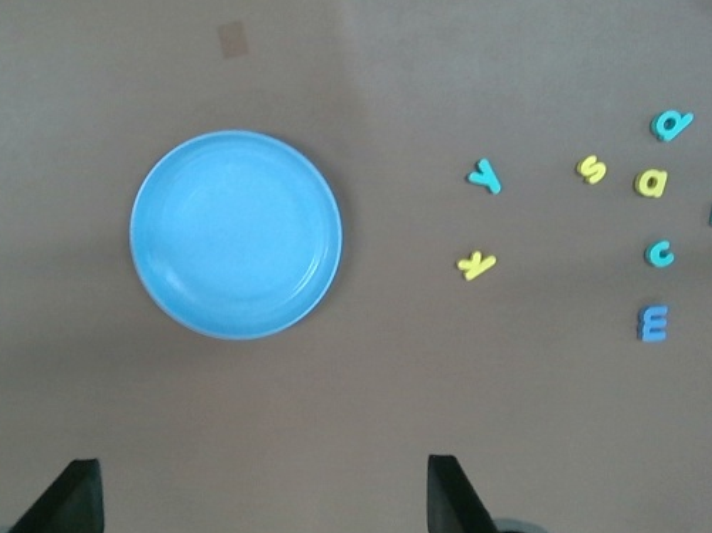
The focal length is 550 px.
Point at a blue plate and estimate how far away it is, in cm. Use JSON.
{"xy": [238, 235], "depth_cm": 53.6}
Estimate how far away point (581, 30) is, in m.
0.497
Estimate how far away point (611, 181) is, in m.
0.528
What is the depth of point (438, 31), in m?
0.497
